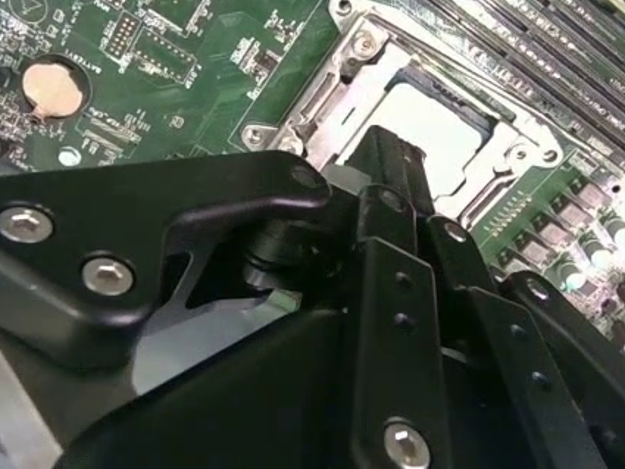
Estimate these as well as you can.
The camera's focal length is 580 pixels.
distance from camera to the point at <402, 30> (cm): 18.9
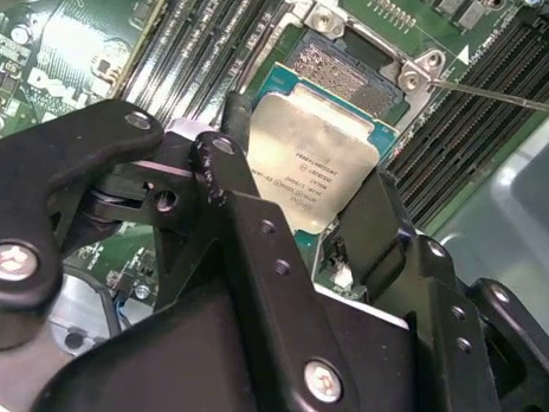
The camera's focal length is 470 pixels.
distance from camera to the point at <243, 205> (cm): 8.8
